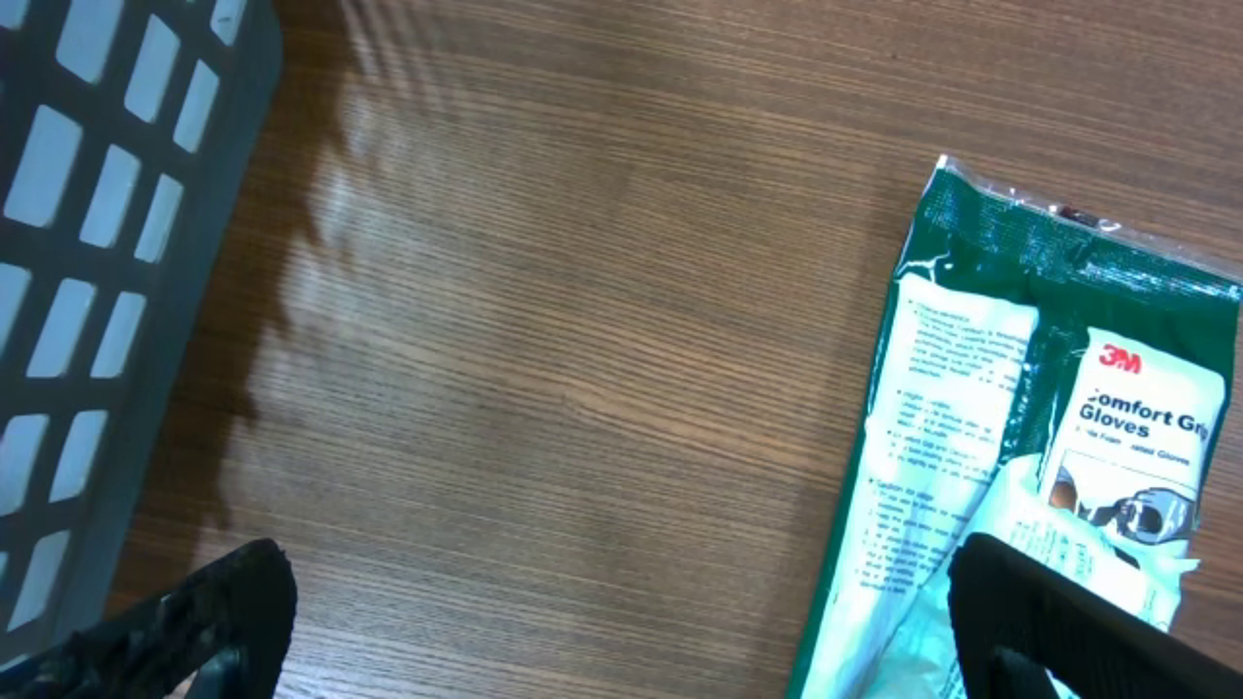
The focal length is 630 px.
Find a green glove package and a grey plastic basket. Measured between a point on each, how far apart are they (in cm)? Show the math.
Green glove package: at (1055, 362), depth ≈ 23.1 cm
Grey plastic basket: at (140, 76), depth ≈ 16.6 cm
Difference in the image plane ≈ 29.9 cm
Depth difference = 23.1 - 16.6 = 6.5 cm
Total distance = √(difference in the image plane² + depth difference²) = √(29.9² + 6.5²) = 30.6 cm
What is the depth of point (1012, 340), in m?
0.232
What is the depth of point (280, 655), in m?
0.090
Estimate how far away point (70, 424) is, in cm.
17.4
